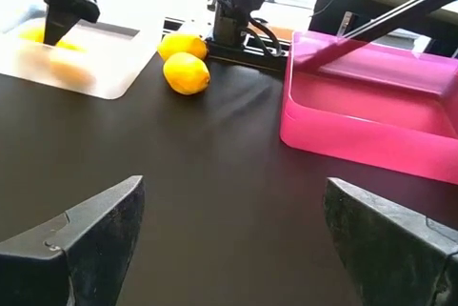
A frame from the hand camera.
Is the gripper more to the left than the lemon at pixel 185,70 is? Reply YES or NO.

NO

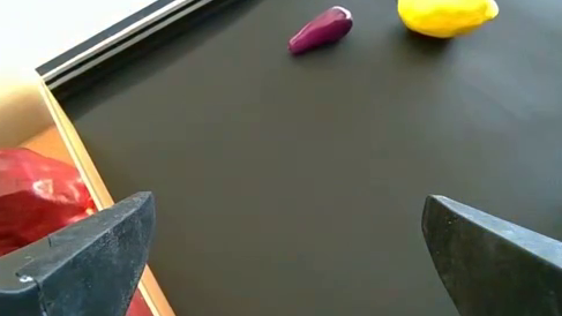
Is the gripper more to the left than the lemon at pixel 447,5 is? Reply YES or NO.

YES

